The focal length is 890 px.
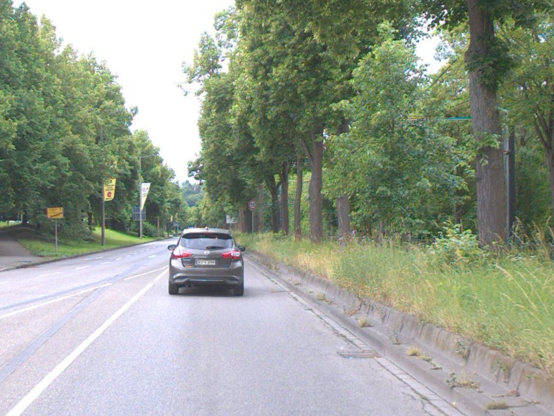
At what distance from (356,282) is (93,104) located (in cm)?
5457

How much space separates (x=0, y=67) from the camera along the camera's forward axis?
50812mm

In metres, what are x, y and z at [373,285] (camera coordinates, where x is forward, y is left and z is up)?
(14.93, -1.60, -1.23)

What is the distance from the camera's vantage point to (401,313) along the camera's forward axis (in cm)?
1247

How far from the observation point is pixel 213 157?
59.8 m

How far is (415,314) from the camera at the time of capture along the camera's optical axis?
39.7ft

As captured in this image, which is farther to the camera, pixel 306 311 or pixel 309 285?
pixel 309 285

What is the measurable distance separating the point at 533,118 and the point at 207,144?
19.7 meters

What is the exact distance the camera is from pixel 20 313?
15.6 metres

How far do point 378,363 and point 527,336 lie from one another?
3.10m

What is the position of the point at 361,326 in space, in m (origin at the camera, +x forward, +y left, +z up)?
(13.28, -1.24, -1.67)

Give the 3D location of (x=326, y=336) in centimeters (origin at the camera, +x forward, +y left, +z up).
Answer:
(1332, -74, -181)

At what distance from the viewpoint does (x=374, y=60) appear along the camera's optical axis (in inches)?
922

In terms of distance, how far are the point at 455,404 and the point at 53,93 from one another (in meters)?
49.8

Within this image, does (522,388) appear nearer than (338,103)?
Yes

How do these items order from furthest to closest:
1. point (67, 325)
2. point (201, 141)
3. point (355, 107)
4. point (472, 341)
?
point (201, 141) → point (355, 107) → point (67, 325) → point (472, 341)

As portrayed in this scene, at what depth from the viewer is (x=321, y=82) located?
94.4ft

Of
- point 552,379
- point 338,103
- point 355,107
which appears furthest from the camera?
point 338,103

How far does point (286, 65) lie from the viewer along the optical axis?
94.0ft

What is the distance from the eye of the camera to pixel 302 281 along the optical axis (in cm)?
2369

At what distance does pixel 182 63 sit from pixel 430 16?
24581mm

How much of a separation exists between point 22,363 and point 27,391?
5.65 ft

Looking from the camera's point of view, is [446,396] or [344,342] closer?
[446,396]
